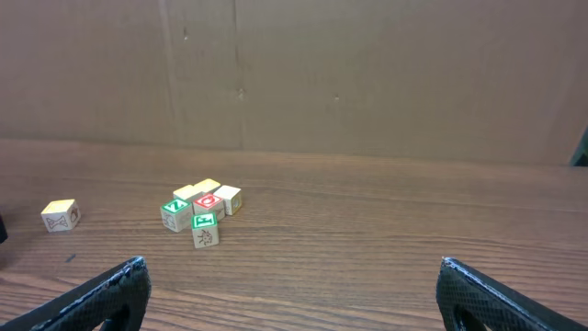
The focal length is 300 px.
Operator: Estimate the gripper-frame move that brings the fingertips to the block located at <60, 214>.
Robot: 30.7 cm to the left; 15.1 cm down; 25.2 cm forward
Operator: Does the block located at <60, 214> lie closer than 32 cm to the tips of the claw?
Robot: no
